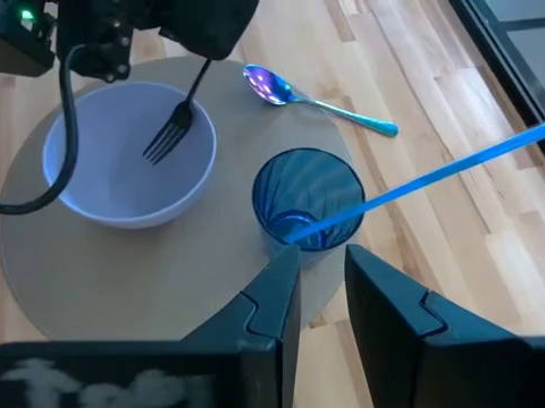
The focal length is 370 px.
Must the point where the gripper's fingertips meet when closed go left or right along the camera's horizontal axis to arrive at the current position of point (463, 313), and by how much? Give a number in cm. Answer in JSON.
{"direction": "right", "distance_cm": 1.8}

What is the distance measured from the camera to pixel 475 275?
1.256 feet

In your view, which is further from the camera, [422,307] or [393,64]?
[393,64]

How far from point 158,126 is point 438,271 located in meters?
0.331

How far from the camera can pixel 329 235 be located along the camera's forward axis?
12.29 inches

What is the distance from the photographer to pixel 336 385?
0.333 metres

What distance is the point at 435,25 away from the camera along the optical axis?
0.543 m

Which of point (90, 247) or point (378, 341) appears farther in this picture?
point (90, 247)

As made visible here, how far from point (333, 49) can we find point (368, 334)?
0.492m

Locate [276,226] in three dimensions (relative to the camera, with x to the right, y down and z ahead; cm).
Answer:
(0.5, 2.3, 38.6)

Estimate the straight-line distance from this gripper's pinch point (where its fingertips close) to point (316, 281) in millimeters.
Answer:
272

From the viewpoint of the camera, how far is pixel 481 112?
18.79 inches

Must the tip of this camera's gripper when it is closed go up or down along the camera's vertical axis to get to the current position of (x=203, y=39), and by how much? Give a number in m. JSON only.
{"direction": "up", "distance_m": 0.122}

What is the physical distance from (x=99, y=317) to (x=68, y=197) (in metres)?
0.113

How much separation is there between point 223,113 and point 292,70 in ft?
0.379

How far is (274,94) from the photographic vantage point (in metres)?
0.453

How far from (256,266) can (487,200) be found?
0.932 ft

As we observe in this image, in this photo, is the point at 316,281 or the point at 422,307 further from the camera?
the point at 316,281

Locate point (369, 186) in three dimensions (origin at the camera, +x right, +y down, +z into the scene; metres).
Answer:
(0.113, -0.020, 0.422)

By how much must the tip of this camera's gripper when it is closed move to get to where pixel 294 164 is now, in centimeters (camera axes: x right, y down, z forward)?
(0.2, -5.1, 20.2)

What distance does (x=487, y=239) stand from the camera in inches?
15.79

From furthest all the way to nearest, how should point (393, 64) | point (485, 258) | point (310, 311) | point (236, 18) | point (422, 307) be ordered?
point (393, 64)
point (485, 258)
point (310, 311)
point (236, 18)
point (422, 307)

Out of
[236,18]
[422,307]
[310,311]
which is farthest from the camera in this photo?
[310,311]

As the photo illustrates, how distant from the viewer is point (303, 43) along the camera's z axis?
20.07 inches

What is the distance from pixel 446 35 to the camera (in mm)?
535

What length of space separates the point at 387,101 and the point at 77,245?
398mm

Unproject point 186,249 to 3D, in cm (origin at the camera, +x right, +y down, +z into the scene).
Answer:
(-8.5, 4.6, 37.8)
